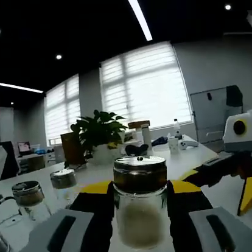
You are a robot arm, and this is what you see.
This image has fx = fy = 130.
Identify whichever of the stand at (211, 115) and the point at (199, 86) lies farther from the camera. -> the point at (199, 86)
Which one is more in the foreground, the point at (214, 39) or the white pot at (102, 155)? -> the white pot at (102, 155)
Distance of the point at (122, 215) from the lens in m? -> 0.09 metres
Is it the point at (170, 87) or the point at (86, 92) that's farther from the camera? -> the point at (86, 92)
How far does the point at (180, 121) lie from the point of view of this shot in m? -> 2.15 metres
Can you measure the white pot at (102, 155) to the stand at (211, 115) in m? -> 1.73 metres
